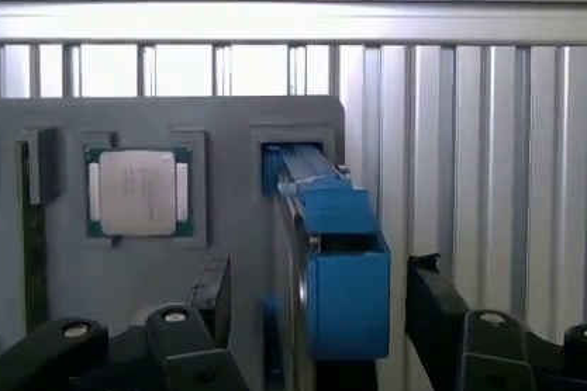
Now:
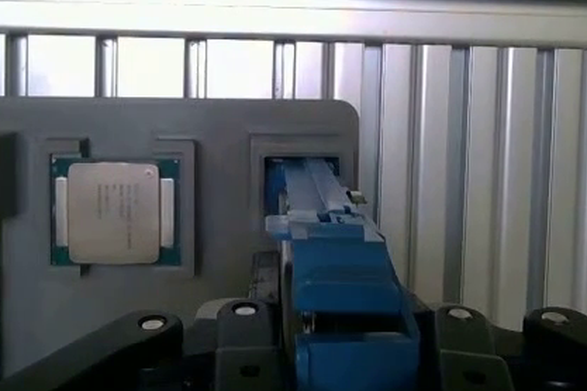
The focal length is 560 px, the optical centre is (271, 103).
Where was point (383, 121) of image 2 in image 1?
[382, 112]
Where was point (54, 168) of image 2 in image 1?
[88, 156]
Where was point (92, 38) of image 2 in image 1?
[121, 46]
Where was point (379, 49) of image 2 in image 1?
[378, 50]
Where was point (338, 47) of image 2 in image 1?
[342, 49]
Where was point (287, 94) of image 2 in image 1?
[299, 91]
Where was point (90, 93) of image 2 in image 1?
[119, 93]
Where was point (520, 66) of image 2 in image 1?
[501, 62]
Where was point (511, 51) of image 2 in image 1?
[493, 49]
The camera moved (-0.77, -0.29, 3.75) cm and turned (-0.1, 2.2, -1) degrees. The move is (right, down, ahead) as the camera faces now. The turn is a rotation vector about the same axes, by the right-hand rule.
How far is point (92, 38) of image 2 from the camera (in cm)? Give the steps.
Match in image 1: (121, 46)
Lens distortion: small
Corrected for the turn = (121, 46) rotated by (0.1, -2.2, 1) degrees = (99, 42)
Disparity in x = 99 - 92 = 7 px, too small to triangulate
Depth by eye ~ 25.4 cm
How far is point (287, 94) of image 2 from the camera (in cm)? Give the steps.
Match in image 1: (299, 91)
Lens distortion: small
Corrected for the turn = (299, 91) rotated by (0.1, -2.2, 1) degrees = (278, 90)
Disparity in x = 278 - 287 = -9 px, too small to triangulate
Depth by eye ~ 26.1 cm
